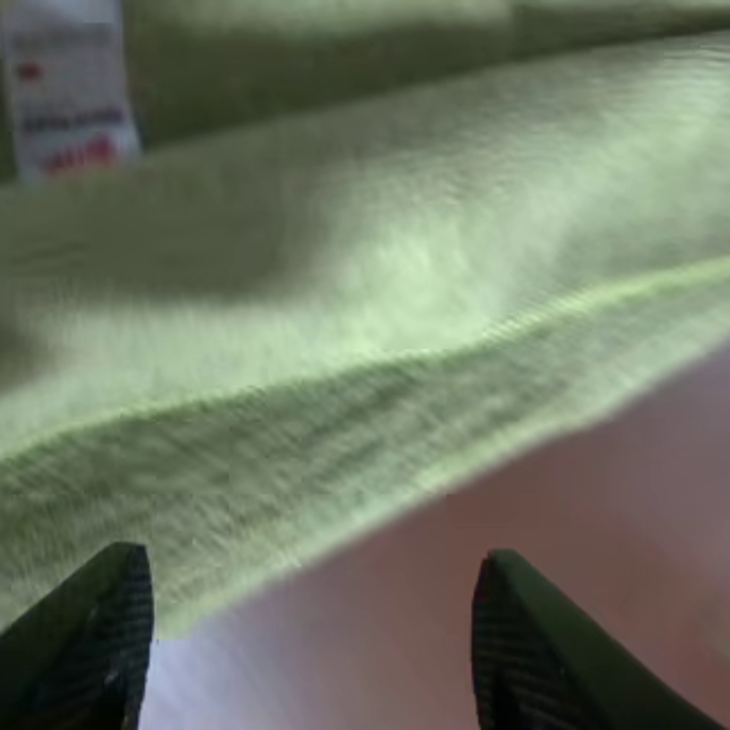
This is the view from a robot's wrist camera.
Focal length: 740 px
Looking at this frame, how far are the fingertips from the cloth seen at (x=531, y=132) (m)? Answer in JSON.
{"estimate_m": 0.097}
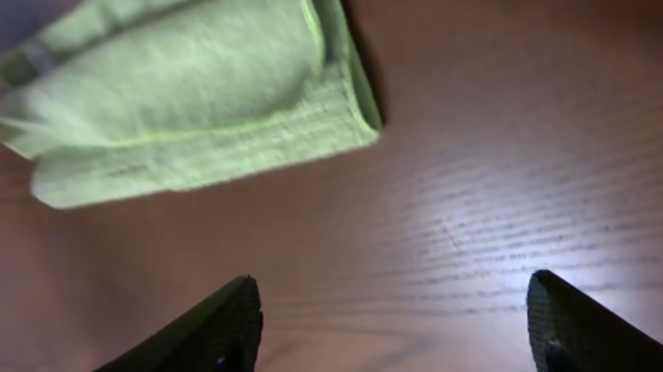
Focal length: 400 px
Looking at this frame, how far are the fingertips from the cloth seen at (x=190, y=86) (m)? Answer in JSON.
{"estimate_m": 0.172}
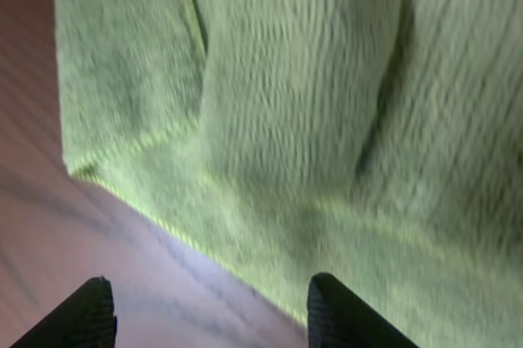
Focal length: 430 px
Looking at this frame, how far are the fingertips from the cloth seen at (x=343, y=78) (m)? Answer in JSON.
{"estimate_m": 0.068}
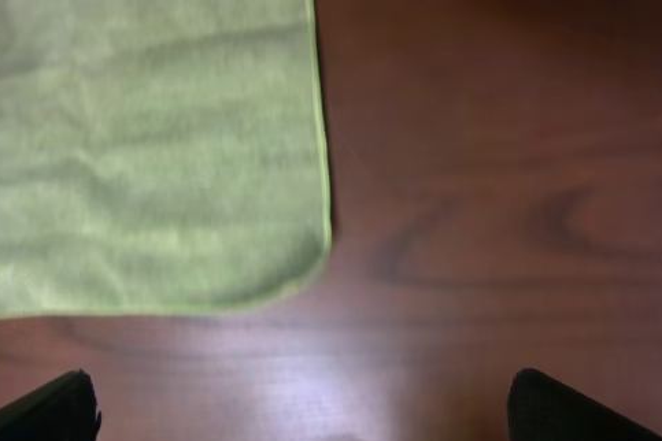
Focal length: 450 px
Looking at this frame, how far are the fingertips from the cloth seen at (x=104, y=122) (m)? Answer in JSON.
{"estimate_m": 0.256}
